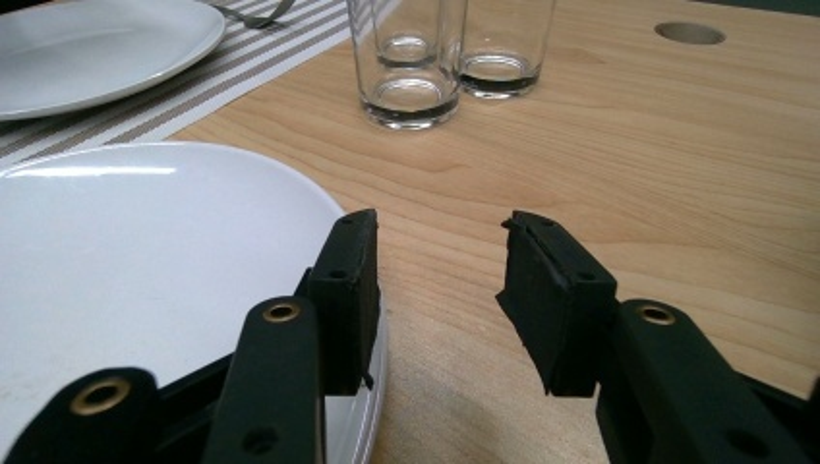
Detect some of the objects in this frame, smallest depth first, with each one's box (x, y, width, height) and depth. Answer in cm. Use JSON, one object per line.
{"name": "white plate", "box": [0, 143, 387, 319], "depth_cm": 16.3}
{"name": "clear drinking glass", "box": [346, 0, 120, 130], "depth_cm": 19.9}
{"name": "clear drinking glass", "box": [460, 0, 95, 99], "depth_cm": 23.3}
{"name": "white plate", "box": [0, 0, 224, 120], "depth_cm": 30.1}
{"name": "striped placemat", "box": [0, 0, 350, 168], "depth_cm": 30.2}

